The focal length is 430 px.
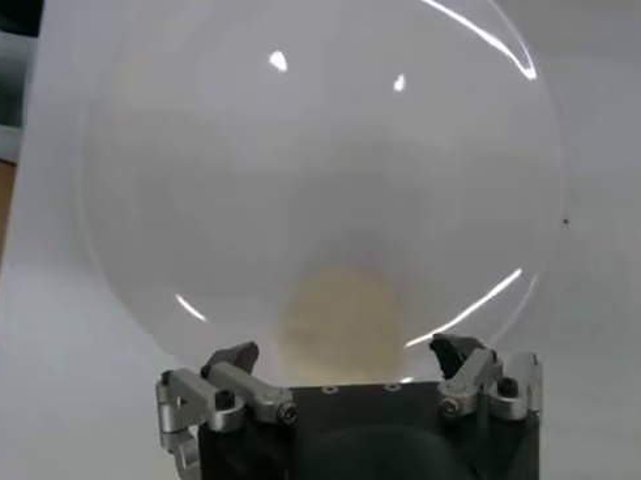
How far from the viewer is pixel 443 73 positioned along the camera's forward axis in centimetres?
30.7

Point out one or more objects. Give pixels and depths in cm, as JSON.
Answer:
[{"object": "bun", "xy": [343, 307], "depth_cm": 29.2}]

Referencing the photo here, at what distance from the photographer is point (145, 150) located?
28.1 cm

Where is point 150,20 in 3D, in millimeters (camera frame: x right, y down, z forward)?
(-109, -141, 276)

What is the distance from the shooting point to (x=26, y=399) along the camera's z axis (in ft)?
0.901

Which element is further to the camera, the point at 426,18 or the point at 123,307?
the point at 426,18

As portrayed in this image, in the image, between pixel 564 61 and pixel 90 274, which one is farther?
pixel 564 61

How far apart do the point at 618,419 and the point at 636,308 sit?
8.3 cm

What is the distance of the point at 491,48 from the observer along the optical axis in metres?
0.304

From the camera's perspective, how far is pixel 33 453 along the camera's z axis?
27.3 cm

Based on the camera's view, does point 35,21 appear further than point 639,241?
Yes

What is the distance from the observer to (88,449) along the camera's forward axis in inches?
10.89

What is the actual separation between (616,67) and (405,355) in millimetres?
276

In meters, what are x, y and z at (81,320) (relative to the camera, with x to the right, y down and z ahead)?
(-0.157, 0.053, 0.281)

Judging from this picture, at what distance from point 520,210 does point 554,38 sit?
14.0 centimetres

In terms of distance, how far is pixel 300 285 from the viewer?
0.963ft

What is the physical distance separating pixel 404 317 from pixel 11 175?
1.053m

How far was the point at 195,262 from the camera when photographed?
0.287 meters
